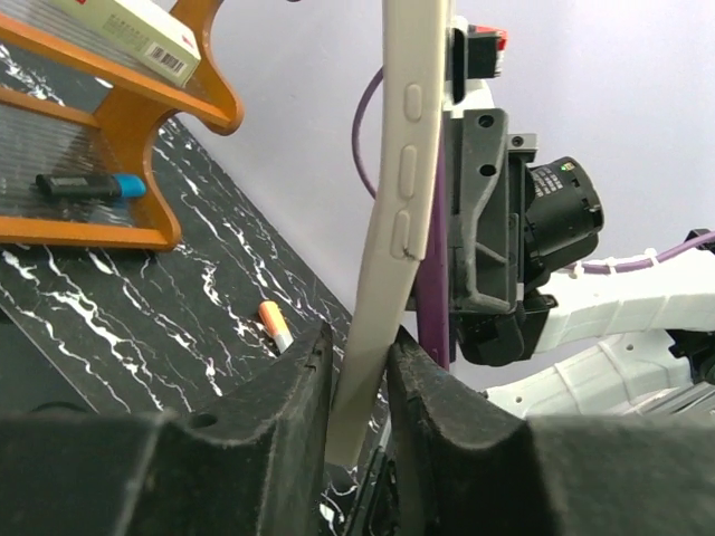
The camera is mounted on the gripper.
Input: what is distance of the spot at pixel (31,306) to the camera
(Unit: centimeters) Roughly is fine.
Output: Roughly 36 cm from the viewpoint.
Input: Say how far the spot at pixel (706,361) is from the spot at pixel (160,359). (Unit: centimeters) Roughly is fine.
Output: About 49 cm apart.
Input: Quick one: the spot at pixel (160,359) or the spot at pixel (265,174), which is farther out from the camera?
Output: The spot at pixel (265,174) lies farther out.
Input: If you measured straight from the spot at pixel (7,299) to the spot at pixel (303,37) with a ruler, what would you get in centimeters? Roughly is fine.
Output: Somewhere around 54 cm.
Input: The spot at pixel (706,361): more than 80 cm from the lens or not?
Output: no
Input: depth from camera for the spot at pixel (196,364)
(Unit: centimeters) Roughly is fine.
Output: Its depth is about 45 cm.
Input: what is distance of the spot at pixel (7,299) to the camera
(Unit: centimeters) Roughly is fine.
Output: I'd say 35 cm.
